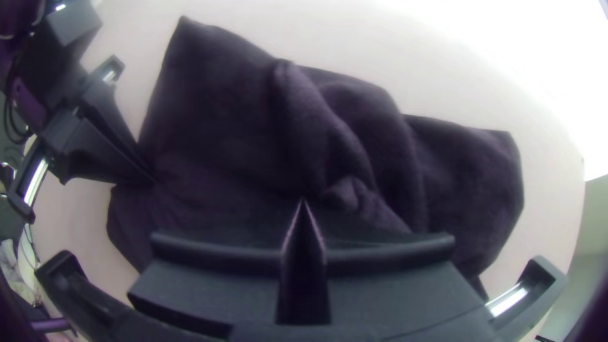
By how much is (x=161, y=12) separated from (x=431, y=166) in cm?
34.9

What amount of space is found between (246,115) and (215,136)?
0.080 ft

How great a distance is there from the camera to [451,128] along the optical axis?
0.12 m

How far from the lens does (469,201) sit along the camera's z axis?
115 millimetres

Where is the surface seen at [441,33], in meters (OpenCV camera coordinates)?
(0.134, -0.110, 0.161)

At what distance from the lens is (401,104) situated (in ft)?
0.47

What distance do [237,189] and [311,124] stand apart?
5.7 cm

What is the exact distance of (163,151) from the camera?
136 mm

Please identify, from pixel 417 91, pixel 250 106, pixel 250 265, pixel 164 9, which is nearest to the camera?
pixel 250 265

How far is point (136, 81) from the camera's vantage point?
17.7 cm

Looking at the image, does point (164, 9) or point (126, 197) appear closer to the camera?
point (126, 197)

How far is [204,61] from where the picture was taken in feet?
0.41

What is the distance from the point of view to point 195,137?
0.424 ft

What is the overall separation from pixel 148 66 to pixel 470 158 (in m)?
0.30

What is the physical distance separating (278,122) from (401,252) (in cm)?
9.1

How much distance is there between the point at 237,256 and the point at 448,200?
134mm

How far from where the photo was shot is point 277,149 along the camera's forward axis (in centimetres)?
11.6

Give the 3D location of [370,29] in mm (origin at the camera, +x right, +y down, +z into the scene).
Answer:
(57, -102, 166)

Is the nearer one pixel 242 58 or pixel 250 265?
pixel 250 265

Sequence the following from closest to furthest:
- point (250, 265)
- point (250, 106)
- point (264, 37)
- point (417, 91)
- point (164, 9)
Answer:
point (250, 265) < point (250, 106) < point (417, 91) < point (264, 37) < point (164, 9)

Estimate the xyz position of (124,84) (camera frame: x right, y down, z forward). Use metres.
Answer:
(-0.207, -0.070, 0.179)

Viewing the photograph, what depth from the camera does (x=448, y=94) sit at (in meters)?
0.14

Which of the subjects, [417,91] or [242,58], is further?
[417,91]
